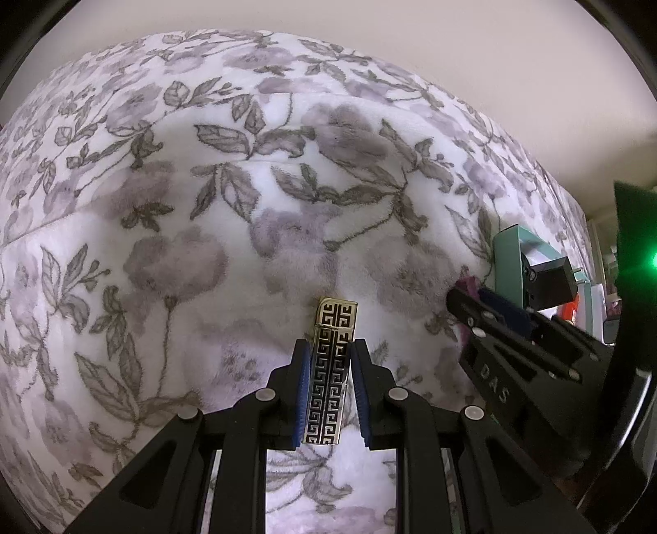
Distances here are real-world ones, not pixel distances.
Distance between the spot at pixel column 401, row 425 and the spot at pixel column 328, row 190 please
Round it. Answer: approx. 14 cm
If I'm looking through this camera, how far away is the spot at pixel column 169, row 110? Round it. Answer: approx. 14 cm
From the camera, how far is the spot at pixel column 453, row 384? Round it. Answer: approx. 15 cm
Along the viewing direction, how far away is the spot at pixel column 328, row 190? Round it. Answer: approx. 16 cm
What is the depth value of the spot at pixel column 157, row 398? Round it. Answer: approx. 11 cm
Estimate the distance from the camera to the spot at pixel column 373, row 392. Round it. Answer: approx. 8 cm
